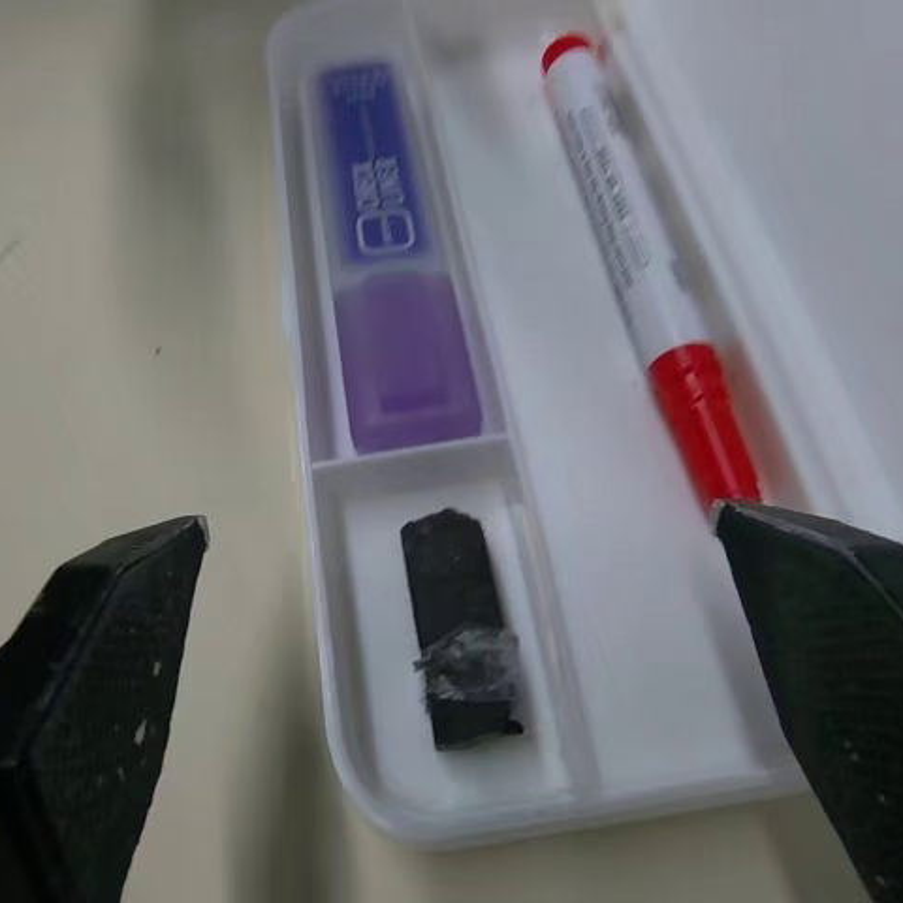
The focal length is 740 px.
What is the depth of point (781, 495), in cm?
13.7
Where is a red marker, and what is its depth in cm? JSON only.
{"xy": [680, 358], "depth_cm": 14.2}
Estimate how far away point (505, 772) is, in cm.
12.2
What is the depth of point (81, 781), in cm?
6.3
